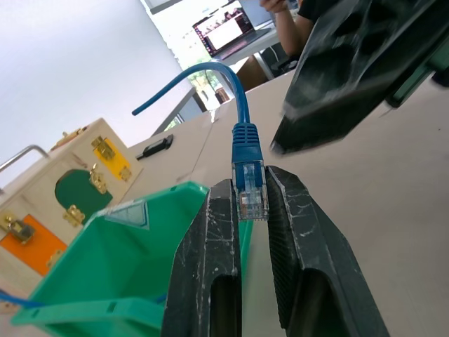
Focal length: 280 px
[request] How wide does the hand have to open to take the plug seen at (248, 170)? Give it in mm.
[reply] 11 millimeters
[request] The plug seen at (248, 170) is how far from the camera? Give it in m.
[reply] 0.09 meters
